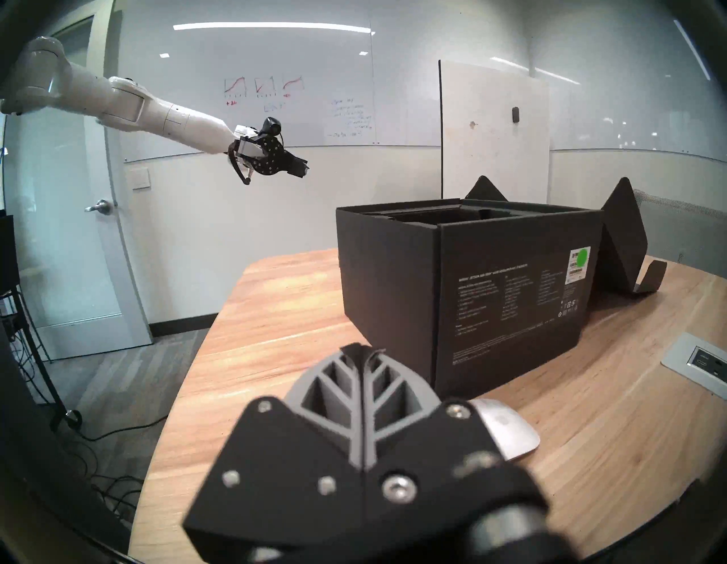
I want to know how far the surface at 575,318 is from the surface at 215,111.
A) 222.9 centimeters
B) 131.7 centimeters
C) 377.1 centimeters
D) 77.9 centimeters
A
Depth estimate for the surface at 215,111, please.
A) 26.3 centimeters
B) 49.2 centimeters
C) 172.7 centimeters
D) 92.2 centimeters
C
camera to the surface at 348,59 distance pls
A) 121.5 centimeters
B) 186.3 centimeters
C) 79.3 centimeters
B
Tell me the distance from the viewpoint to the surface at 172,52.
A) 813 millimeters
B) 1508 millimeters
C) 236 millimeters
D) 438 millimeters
B
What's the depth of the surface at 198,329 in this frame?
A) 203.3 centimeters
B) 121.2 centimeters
A
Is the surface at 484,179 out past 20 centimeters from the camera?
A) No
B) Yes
B
